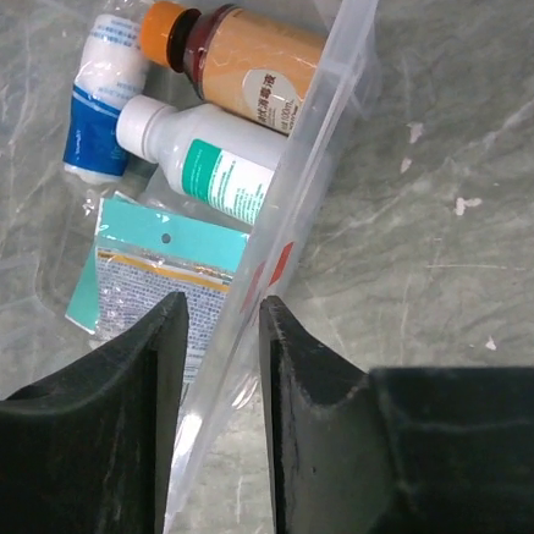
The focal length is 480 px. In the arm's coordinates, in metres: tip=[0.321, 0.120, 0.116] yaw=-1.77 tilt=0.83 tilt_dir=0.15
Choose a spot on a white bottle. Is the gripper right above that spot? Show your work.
White bottle: pixel (216, 157)
Going straight down, the gripper lands at: (306, 254)
Error right in the image ≈ -0.028 m
Error up in the image ≈ 0.047 m
Image right, in the arm's axes = (cos(yaw), sin(yaw)) = (cos(-1.77), sin(-1.77)) = (-0.198, -0.980)
Image up, in the arm's axes = (-sin(yaw), cos(yaw)) = (0.980, -0.198)
Move = error right × image right + error up × image up = -0.028 × (-0.198, -0.980) + 0.047 × (0.980, -0.198) = (0.052, 0.018) m
Goal = tip + move = (0.321, 0.120) + (0.052, 0.018) = (0.373, 0.138) m
Length of the move = √(0.052² + 0.018²) = 0.055 m
Lined up (within 0.02 m)? 0.055 ≥ 0.02, so no
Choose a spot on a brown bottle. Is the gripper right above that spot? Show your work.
Brown bottle: pixel (249, 64)
Going straight down, the gripper lands at: (306, 254)
Error right in the image ≈ -0.013 m
Error up in the image ≈ 0.085 m
Image right, in the arm's axes = (cos(yaw), sin(yaw)) = (cos(-1.77), sin(-1.77)) = (-0.198, -0.980)
Image up, in the arm's axes = (-sin(yaw), cos(yaw)) = (0.980, -0.198)
Move = error right × image right + error up × image up = -0.013 × (-0.198, -0.980) + 0.085 × (0.980, -0.198) = (0.086, -0.004) m
Goal = tip + move = (0.321, 0.120) + (0.086, -0.004) = (0.407, 0.116) m
Length of the move = √(0.086² + (-0.004)²) = 0.086 m
Lined up (within 0.02 m)? 0.086 ≥ 0.02, so no
